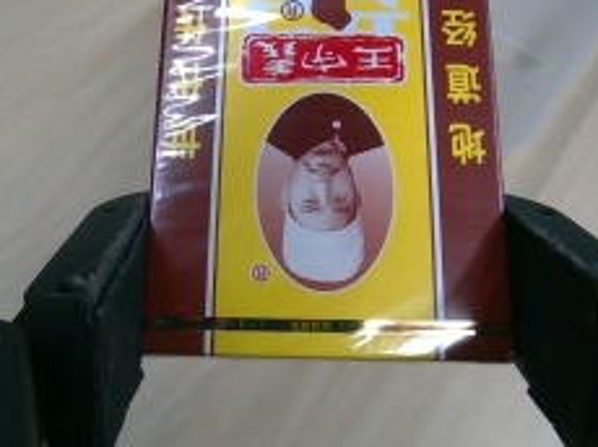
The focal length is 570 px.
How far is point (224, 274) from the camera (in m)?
0.09
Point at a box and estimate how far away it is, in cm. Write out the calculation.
Position in the image: (326, 242)
Edge pixels: (157, 123), (495, 123)
Span in pixels = 495 - 157 = 338 px
Actual span: about 5.8 cm
Depth = focal length * actual span / span in pixels = 570 * 5.8 / 338 = 9.8 cm
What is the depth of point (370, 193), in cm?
9.2
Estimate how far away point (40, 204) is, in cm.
24.7
